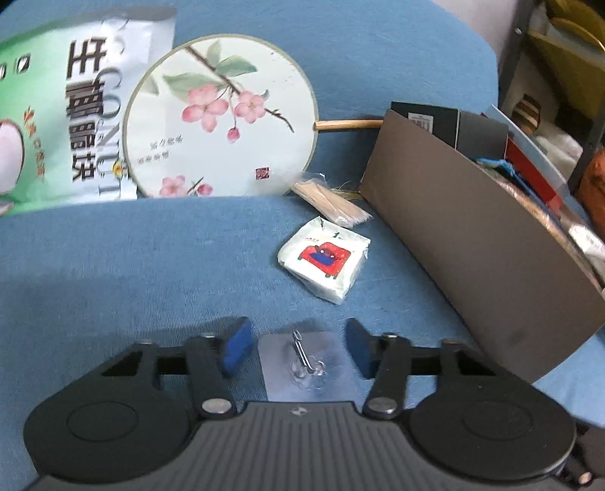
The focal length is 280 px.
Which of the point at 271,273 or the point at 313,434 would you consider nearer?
the point at 313,434

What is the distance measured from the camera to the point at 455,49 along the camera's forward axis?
30.4 cm

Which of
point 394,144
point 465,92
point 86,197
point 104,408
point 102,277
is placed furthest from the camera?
point 465,92

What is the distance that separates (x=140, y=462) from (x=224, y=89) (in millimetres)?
276

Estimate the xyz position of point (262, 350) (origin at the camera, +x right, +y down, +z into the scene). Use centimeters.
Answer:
(-2.1, 5.3, 15.4)

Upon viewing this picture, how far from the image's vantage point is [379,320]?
0.20m

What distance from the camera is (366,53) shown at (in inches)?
10.24

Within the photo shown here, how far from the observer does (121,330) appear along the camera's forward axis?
13.5 cm

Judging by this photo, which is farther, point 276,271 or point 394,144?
point 394,144

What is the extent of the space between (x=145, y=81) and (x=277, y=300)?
22.5 cm

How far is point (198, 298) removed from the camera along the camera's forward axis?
6.63 inches

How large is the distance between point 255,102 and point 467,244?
0.24 meters

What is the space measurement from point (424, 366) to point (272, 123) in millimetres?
257

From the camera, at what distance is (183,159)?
0.25 metres

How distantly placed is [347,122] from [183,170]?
7.28 inches

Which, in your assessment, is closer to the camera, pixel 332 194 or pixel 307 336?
pixel 307 336

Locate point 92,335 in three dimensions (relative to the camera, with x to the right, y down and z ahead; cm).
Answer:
(-11.9, 4.5, 12.5)

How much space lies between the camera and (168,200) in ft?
0.79

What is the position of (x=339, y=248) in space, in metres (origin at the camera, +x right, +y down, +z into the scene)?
(0.032, -0.007, 0.225)

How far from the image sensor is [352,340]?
4.81 inches

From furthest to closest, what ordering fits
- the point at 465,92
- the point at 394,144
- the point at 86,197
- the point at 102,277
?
the point at 465,92 → the point at 394,144 → the point at 86,197 → the point at 102,277

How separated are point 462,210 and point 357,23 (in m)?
0.24

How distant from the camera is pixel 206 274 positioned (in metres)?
0.18
